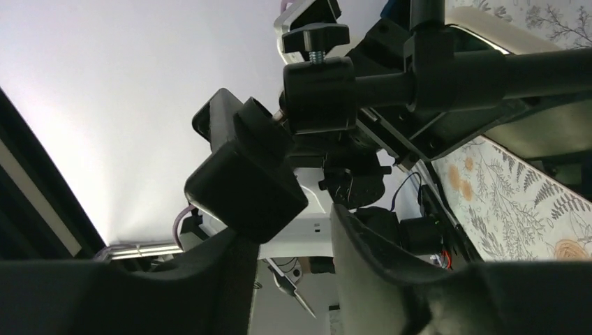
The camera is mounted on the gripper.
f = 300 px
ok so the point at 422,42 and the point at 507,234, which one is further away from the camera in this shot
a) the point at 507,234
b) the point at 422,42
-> a) the point at 507,234
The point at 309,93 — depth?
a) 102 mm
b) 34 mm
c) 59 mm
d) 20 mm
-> a) 102 mm
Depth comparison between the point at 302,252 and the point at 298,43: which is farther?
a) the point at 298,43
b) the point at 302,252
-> b) the point at 302,252
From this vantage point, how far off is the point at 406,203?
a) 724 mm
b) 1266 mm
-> a) 724 mm
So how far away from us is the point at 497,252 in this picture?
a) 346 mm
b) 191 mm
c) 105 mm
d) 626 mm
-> a) 346 mm
